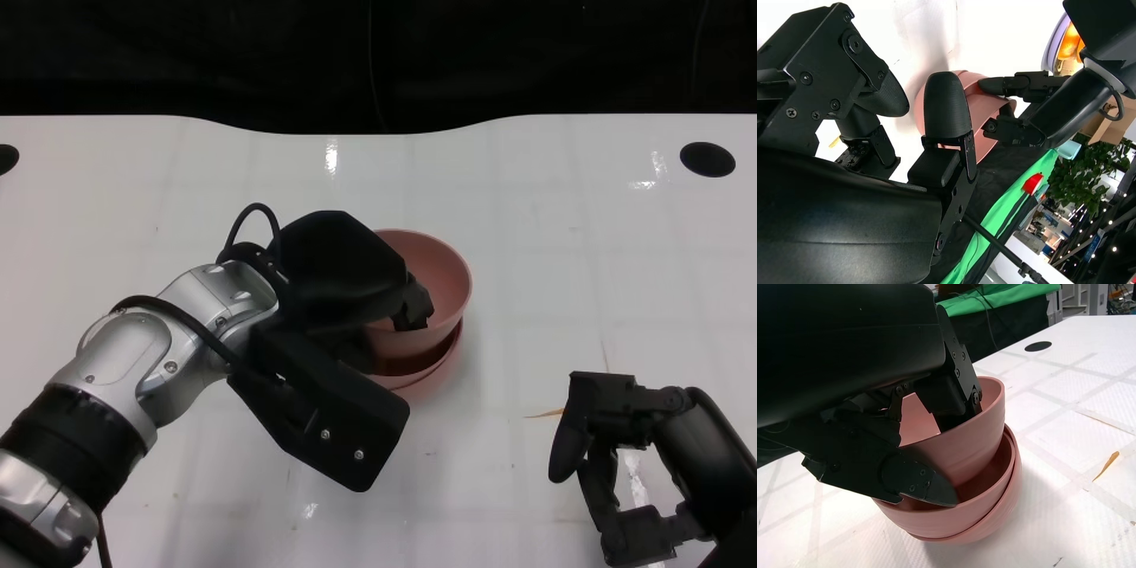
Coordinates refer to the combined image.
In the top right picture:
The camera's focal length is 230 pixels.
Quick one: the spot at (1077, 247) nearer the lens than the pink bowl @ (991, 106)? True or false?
False.
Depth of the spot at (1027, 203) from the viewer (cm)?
128.3 cm.
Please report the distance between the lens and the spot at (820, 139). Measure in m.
0.259 m.
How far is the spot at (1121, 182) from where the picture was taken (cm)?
522.5 cm.
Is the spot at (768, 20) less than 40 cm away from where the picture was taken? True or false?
True.
